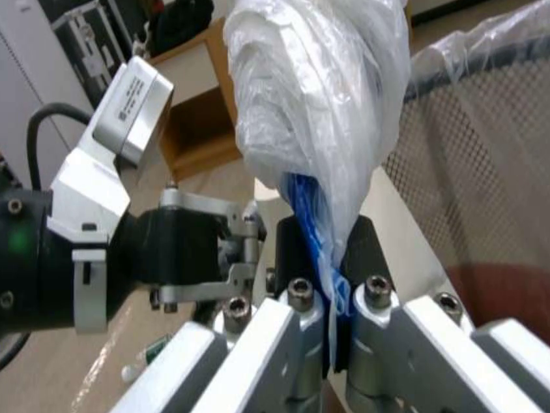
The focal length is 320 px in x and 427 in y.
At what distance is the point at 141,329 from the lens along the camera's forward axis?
966 millimetres

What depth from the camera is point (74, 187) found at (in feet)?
0.47

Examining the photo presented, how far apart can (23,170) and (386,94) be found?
2.38m

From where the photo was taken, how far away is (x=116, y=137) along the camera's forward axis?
15.9 centimetres

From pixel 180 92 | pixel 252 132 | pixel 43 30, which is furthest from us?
pixel 43 30

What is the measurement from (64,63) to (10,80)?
0.923 ft

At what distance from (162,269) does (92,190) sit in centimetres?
4.5

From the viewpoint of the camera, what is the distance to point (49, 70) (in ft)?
5.93

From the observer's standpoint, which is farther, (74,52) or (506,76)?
(74,52)

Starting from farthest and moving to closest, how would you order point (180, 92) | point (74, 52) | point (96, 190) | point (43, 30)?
point (74, 52) > point (43, 30) > point (180, 92) > point (96, 190)

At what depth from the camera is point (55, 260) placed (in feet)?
0.45

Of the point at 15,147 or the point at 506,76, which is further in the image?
the point at 15,147

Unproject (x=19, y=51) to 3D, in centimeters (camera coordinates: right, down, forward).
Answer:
(-129.2, -58.6, 166.6)

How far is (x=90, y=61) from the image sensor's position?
220.2cm

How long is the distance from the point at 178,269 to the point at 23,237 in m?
0.06

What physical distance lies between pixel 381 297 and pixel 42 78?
2.17m

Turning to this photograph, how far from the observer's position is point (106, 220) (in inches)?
5.64

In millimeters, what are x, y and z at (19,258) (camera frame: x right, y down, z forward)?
(-103, 16, 132)

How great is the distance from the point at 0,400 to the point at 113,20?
1.98 m

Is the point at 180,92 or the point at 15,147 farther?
the point at 15,147

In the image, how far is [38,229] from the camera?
0.14m

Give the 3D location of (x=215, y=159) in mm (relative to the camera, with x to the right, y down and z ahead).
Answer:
(-278, -166, 1514)

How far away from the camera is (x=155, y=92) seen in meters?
0.17
